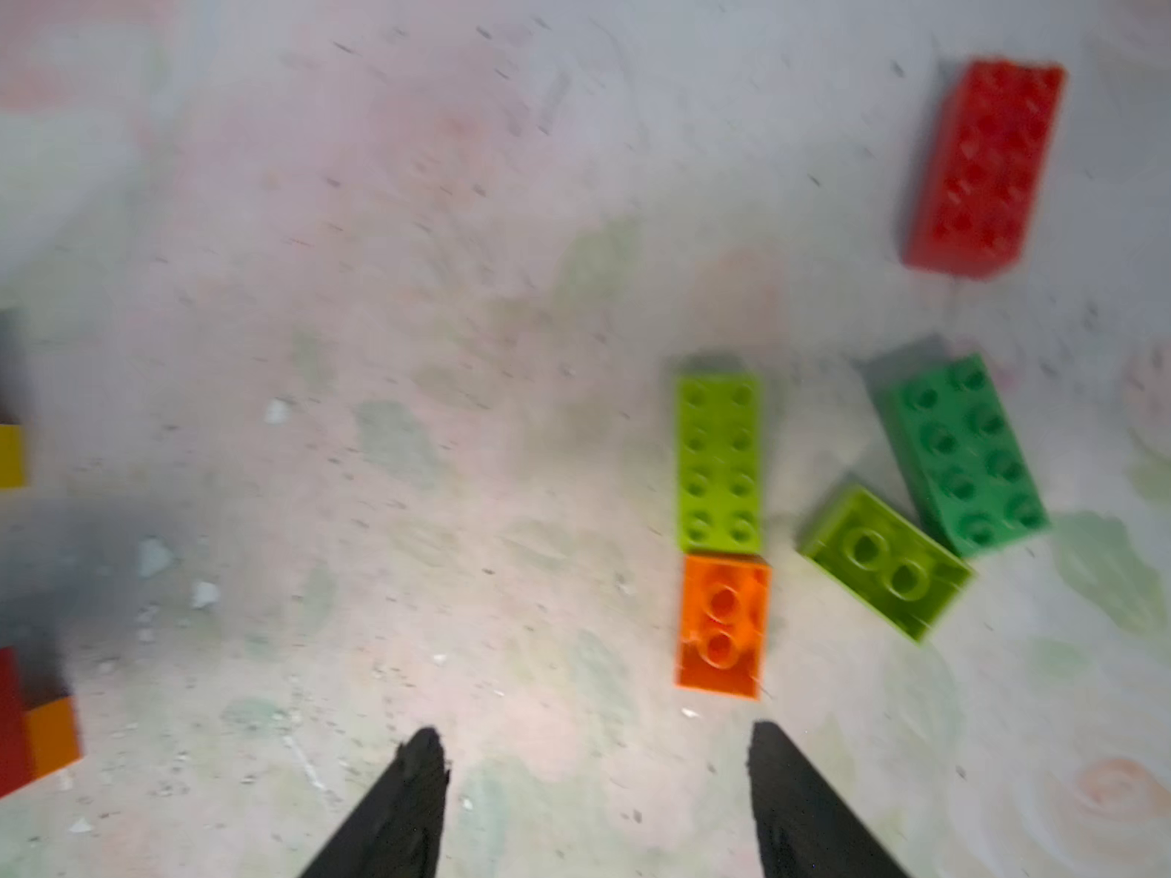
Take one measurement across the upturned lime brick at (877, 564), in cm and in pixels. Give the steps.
Real size ≈ 3.1 cm
Endpoints: (855, 594), (910, 522)
Size in pixels = √((910 − 855)² + (594 − 522)²) = 91 px
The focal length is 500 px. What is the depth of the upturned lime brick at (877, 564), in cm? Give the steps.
Distance = focal length × real size ÷ size in pixels = 500 × 3.1 ÷ 91 = 17.0 cm
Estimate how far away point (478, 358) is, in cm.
23.4
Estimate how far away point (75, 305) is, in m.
0.283
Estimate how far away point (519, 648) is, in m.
0.227
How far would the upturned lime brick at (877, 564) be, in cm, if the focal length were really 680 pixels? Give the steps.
Distance = focal length × real size ÷ size in pixels = 680 × 3.1 ÷ 91 = 23.2 cm
